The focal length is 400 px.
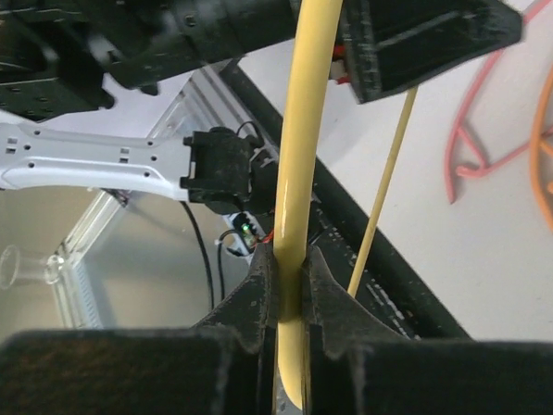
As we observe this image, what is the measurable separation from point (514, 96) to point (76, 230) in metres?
0.836

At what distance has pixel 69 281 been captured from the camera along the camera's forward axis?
33.54 inches

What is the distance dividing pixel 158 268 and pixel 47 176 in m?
0.304

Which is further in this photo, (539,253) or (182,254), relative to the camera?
(182,254)

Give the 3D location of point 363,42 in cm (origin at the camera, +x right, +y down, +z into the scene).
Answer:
(3.7, -6.9, 16.5)

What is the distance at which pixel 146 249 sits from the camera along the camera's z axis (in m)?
0.714

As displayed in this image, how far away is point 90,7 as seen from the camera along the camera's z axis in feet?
0.559

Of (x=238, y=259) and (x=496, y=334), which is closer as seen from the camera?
(x=496, y=334)

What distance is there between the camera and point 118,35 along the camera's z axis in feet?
0.615

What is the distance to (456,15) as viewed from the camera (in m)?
0.173

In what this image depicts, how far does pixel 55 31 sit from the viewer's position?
0.204 metres

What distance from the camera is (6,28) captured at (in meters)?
0.201

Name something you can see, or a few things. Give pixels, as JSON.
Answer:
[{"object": "thin yellow plastic hanger", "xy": [301, 122]}, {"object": "orange plastic hanger", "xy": [538, 141]}]

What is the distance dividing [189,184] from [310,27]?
33.9cm

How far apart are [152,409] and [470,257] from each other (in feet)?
1.339

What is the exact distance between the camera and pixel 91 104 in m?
0.232

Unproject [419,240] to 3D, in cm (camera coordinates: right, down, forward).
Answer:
(15.3, 3.5, 42.0)
